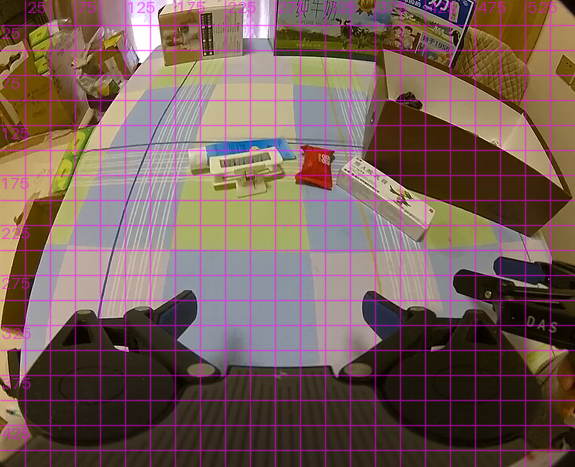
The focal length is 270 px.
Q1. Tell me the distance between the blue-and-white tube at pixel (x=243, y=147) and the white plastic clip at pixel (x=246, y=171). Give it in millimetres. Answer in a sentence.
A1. The distance of the blue-and-white tube at pixel (x=243, y=147) from the white plastic clip at pixel (x=246, y=171) is about 65 mm.

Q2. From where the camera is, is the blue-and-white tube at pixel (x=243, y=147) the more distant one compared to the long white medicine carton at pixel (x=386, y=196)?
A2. yes

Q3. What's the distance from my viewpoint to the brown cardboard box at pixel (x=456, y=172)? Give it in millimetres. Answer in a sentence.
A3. Measured from the camera, the brown cardboard box at pixel (x=456, y=172) is 284 mm away.

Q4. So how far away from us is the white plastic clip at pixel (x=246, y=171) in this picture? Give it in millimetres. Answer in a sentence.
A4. From the lens, the white plastic clip at pixel (x=246, y=171) is about 297 mm away.

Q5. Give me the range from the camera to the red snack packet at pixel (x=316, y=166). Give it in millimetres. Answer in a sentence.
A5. The depth at the red snack packet at pixel (x=316, y=166) is 322 mm.

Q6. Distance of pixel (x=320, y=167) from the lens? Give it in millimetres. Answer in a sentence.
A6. The distance between the lens and pixel (x=320, y=167) is 323 mm.

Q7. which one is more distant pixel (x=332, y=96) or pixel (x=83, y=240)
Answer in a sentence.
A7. Depth comparison of pixel (x=332, y=96) and pixel (x=83, y=240): the farther is pixel (x=332, y=96).

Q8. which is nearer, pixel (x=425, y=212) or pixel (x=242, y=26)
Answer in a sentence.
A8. In this photo, of pixel (x=425, y=212) and pixel (x=242, y=26), the one closer to the camera is pixel (x=425, y=212).

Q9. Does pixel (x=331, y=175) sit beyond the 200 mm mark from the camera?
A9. yes

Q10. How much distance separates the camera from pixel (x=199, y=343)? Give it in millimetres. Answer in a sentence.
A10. From where the picture was taken, pixel (x=199, y=343) is about 221 mm away.

